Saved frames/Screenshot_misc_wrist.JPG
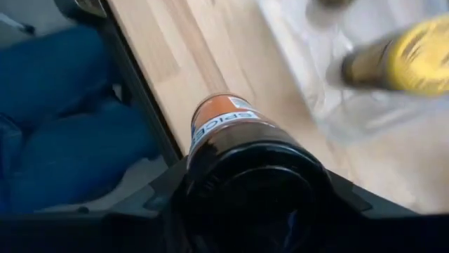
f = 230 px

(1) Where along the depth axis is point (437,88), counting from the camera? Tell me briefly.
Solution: 14.1 cm.
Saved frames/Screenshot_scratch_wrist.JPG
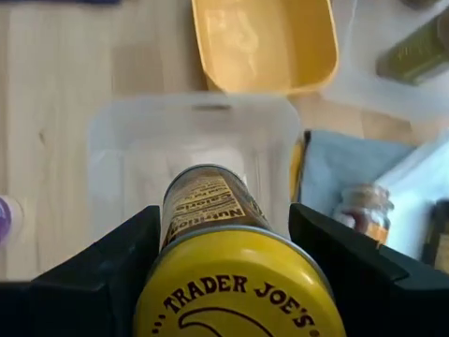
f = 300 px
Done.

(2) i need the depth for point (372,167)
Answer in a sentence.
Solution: I'd say 28.1 cm.
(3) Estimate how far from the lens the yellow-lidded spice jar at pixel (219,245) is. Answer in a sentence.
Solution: It's 6.4 cm away.
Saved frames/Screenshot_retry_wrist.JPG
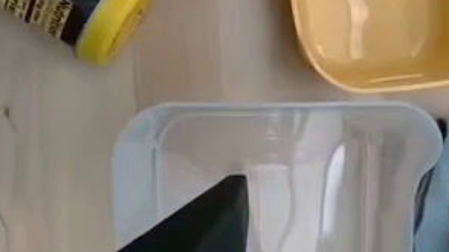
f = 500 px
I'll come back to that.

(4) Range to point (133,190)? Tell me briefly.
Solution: 28.3 cm.
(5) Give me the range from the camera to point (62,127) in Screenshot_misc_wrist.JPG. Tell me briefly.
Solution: 53.0 cm from the camera.
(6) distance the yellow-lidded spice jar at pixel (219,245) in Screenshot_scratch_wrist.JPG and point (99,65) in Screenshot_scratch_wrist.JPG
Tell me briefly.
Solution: Looks like 26.2 cm.
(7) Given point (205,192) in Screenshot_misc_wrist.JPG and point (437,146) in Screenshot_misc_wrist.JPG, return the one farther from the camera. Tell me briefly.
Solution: Probably point (437,146) in Screenshot_misc_wrist.JPG.
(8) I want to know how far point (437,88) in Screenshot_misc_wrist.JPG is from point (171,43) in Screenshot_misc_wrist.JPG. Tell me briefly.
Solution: Straight line: 26.3 cm.
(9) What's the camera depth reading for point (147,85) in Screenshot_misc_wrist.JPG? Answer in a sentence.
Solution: The camera is 30.7 cm from point (147,85) in Screenshot_misc_wrist.JPG.
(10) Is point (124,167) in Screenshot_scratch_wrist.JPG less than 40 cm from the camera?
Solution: Yes
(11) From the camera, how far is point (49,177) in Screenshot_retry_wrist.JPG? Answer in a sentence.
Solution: It's roughly 28.1 cm from the lens.
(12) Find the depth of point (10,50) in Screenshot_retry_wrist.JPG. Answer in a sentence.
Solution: It's 27.4 cm away.
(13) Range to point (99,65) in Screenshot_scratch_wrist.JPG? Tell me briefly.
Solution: 27.1 cm.
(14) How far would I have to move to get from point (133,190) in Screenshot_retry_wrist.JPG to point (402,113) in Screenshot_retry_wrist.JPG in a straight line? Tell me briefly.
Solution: Somewhere around 16.0 cm.
